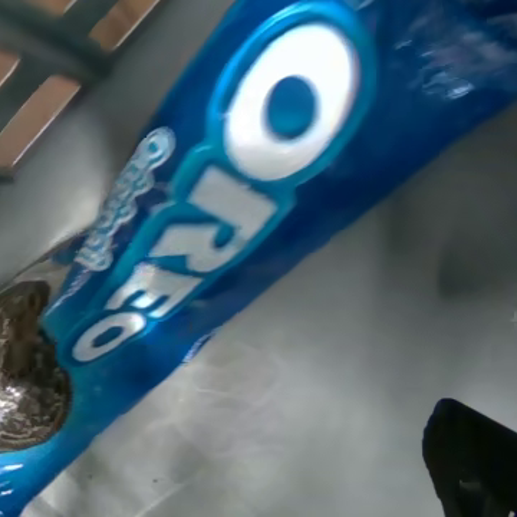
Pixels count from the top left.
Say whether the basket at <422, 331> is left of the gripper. no
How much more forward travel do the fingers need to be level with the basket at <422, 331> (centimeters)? 3.3
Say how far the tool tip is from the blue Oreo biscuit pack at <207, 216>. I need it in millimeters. 42
